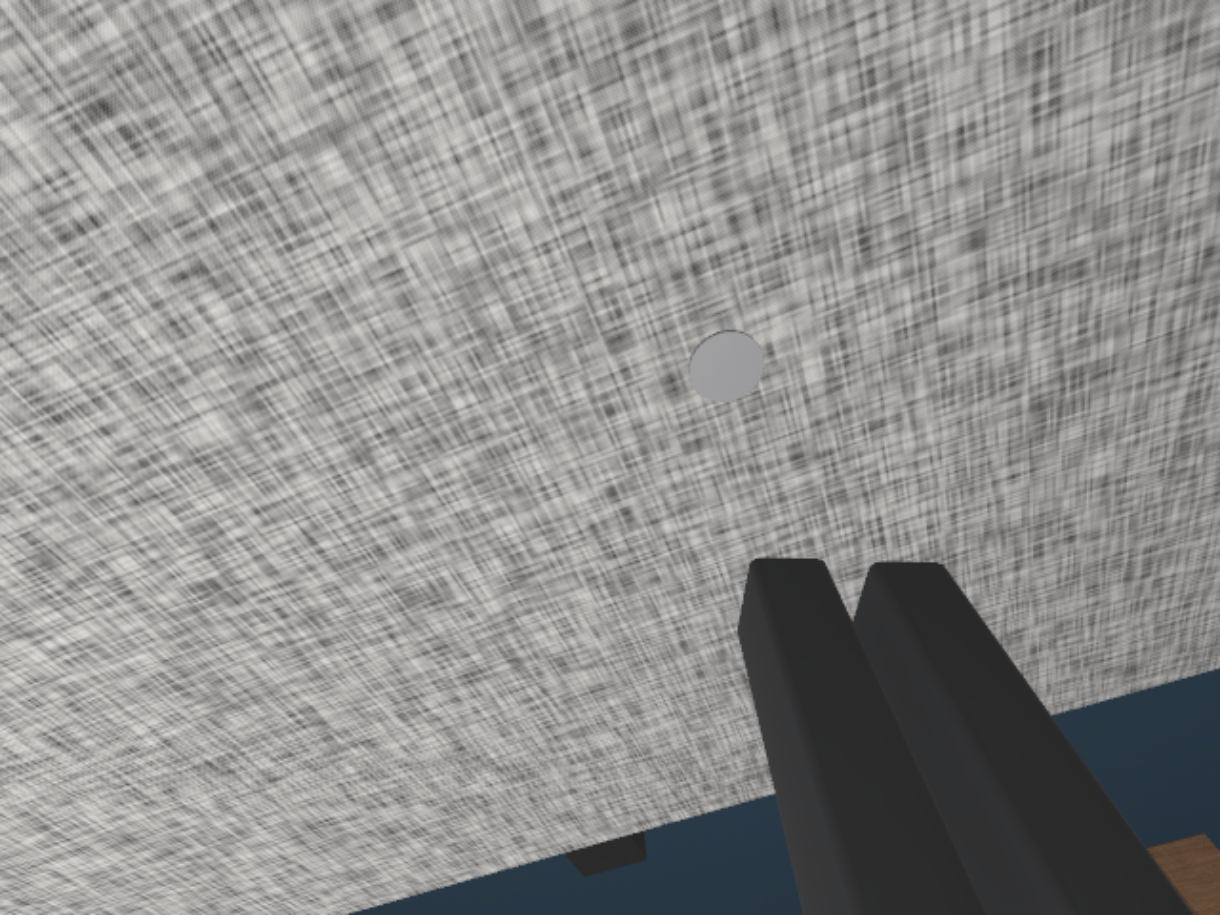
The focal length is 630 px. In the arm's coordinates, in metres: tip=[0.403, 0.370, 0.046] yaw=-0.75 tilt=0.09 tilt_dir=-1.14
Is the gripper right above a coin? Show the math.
Coin: pixel (727, 366)
Spot straight below the gripper: (701, 347)
Gap right in the image ≈ 0.010 m
Gap up in the image ≈ -0.007 m
Image right, in the arm's axes = (cos(yaw), sin(yaw)) = (cos(-0.75), sin(-0.75)) = (0.732, -0.682)
Image up, in the arm's axes = (-sin(yaw), cos(yaw)) = (0.682, 0.732)
Move = gap right · image right + gap up · image up = 0.010 · (0.732, -0.682) + (-0.007) · (0.682, 0.732) = (0.003, -0.012) m
New position = tip + move = (0.403, 0.370) + (0.003, -0.012) = (0.406, 0.358) m
Length of the move = √(0.003² + (-0.012)²) = 0.012 m
Lined up (within 0.02 m)? 0.012 < 0.02, so yes
